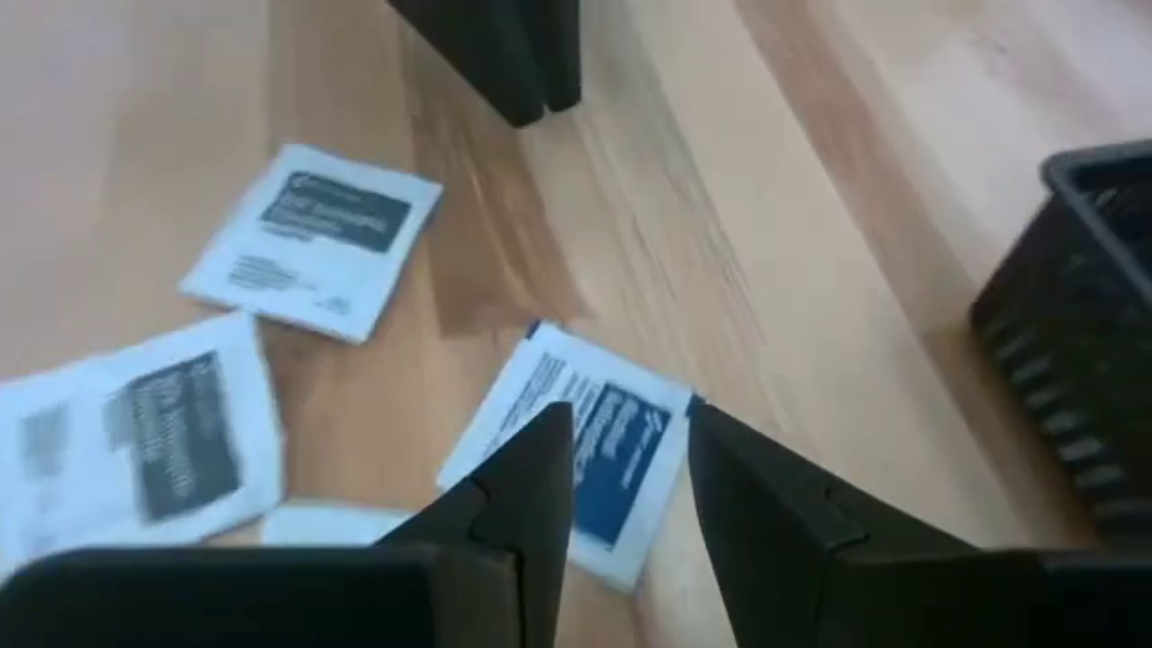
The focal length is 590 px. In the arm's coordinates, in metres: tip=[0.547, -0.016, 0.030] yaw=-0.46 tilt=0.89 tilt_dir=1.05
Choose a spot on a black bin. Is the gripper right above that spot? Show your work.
Black bin: at (1062, 308)
Going straight down, the gripper lands at: (612, 481)
Offset right in the picture ≈ 0.102 m
Offset up in the picture ≈ 0.033 m
Picture right, in the arm's axes = (cos(yaw), sin(yaw)) = (cos(-0.46), sin(-0.46)) = (0.896, -0.444)
Picture up, in the arm's axes = (-sin(yaw), cos(yaw)) = (0.444, 0.896)
Move = offset right * picture right + offset up * picture up = 0.102 * (0.896, -0.444) + 0.033 * (0.444, 0.896) = (0.106, -0.016) m
New position = tip + move = (0.547, -0.016) + (0.106, -0.016) = (0.653, -0.032) m
Distance to move = sqrt(0.106^2 + (-0.016)^2) = 0.107 m
Lined up (within 0.02 m)? 0.107 >= 0.02, so no
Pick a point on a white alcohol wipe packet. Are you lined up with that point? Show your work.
White alcohol wipe packet: at (301, 261)
Going straight down, the gripper lands at: (612, 481)
Offset right in the picture ≈ -0.087 m
Offset up in the picture ≈ 0.058 m
Picture right, in the arm's axes = (cos(yaw), sin(yaw)) = (cos(-0.46), sin(-0.46)) = (0.896, -0.444)
Picture up, in the arm's axes = (-sin(yaw), cos(yaw)) = (0.444, 0.896)
Move = offset right * picture right + offset up * picture up = -0.087 * (0.896, -0.444) + 0.058 * (0.444, 0.896) = (-0.052, 0.091) m
New position = tip + move = (0.547, -0.016) + (-0.052, 0.091) = (0.495, 0.075) m
Distance to move = sqrt((-0.052)^2 + 0.091^2) = 0.105 m
Lined up (within 0.02 m)? 0.105 >= 0.02, so no
